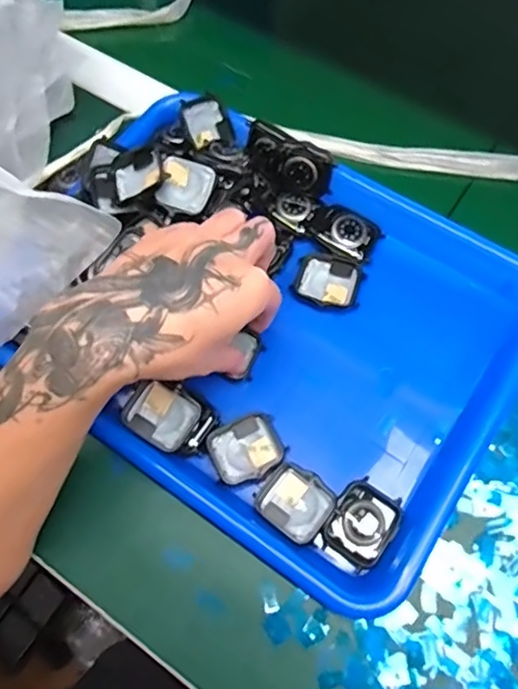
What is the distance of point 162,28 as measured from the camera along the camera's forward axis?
1.699ft

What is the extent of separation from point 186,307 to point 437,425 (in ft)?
0.60

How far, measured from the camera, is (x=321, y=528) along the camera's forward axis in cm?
34.1

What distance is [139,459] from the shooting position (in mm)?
360

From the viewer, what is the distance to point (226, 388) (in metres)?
0.38

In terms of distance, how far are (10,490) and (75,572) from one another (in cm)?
9.1

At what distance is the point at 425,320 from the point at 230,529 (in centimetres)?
18.7

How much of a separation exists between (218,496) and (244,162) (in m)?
0.23

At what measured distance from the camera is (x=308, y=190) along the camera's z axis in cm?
41.2

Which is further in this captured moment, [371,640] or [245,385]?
[245,385]

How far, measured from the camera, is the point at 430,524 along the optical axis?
32.7 cm

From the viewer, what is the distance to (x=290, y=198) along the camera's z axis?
421 mm

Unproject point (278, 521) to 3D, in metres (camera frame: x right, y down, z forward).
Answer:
(0.012, 0.106, 0.348)

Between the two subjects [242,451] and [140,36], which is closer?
[242,451]

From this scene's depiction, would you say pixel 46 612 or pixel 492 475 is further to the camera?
pixel 46 612

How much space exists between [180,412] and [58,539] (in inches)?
4.22

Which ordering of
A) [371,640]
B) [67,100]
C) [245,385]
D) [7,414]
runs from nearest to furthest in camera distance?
[7,414] < [371,640] < [245,385] < [67,100]

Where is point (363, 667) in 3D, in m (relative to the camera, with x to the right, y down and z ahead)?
(0.059, 0.180, 0.325)

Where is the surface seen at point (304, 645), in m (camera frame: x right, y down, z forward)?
(0.026, 0.170, 0.330)

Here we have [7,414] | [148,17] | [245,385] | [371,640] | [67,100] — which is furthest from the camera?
[148,17]

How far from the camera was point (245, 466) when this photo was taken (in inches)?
14.21

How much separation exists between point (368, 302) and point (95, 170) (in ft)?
0.70

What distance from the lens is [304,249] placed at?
1.351ft
